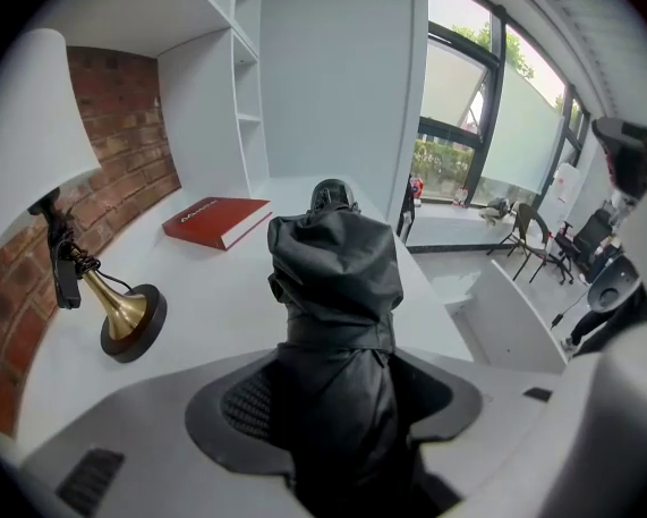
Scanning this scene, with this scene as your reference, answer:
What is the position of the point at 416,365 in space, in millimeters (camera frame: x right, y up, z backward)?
(47, -55, -72)

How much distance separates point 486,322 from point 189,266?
677 mm

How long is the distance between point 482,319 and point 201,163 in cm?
88.8

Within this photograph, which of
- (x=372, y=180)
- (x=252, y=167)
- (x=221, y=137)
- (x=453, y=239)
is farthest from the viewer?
(x=453, y=239)

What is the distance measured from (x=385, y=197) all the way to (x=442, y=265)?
0.892m

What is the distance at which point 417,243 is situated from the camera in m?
1.432

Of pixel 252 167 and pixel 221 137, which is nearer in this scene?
pixel 221 137

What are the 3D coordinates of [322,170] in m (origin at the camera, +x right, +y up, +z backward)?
(-0.012, 0.538, -0.981)

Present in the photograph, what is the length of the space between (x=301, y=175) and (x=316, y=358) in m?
1.073

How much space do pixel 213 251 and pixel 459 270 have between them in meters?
1.855

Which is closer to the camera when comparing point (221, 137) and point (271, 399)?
point (271, 399)

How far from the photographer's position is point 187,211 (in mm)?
407

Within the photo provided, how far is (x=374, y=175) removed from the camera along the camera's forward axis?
1032 mm

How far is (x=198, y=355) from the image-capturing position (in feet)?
0.557

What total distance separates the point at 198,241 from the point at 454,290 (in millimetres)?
1661

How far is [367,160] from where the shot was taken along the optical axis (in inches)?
37.92

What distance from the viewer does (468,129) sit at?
111.1 cm

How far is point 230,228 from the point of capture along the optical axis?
321 mm

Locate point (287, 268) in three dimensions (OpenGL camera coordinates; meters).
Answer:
(-0.020, -0.005, -0.093)

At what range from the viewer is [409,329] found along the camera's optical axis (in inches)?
7.28

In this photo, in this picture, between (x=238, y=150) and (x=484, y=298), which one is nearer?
(x=484, y=298)

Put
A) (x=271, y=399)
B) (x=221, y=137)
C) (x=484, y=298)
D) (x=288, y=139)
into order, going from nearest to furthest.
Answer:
(x=271, y=399), (x=484, y=298), (x=221, y=137), (x=288, y=139)

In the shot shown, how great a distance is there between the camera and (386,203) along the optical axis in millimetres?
1175
